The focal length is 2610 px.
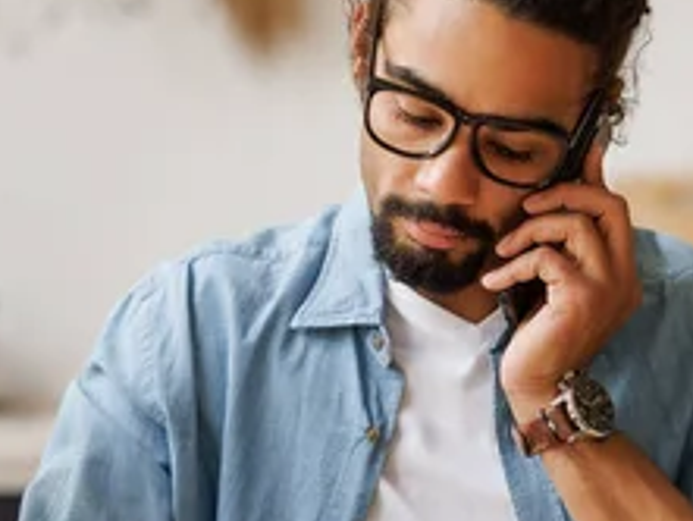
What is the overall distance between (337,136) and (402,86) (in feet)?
8.97

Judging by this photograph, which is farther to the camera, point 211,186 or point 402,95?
point 211,186

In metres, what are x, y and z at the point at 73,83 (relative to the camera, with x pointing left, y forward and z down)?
(0.48, 4.60, -0.31)

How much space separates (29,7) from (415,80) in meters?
2.76

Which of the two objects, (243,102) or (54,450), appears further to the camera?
(243,102)

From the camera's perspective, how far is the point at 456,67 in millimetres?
1919

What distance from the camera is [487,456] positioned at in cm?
208

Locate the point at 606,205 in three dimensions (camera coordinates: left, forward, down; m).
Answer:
(-0.20, 1.98, -0.04)

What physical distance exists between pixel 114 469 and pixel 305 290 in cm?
22

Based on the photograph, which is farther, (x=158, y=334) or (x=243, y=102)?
(x=243, y=102)

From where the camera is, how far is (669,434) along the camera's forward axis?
209cm

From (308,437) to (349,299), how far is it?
0.12 meters

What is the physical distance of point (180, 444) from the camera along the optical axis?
2060mm

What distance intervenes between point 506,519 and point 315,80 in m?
2.63

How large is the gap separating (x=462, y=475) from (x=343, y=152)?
259cm

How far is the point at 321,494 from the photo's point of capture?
2061 millimetres

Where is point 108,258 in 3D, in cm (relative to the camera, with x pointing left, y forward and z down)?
(42, 460, 0)

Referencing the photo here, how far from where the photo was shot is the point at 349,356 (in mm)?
2089

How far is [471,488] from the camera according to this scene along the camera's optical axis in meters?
2.07

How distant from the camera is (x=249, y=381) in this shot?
209cm

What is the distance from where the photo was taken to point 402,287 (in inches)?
83.6
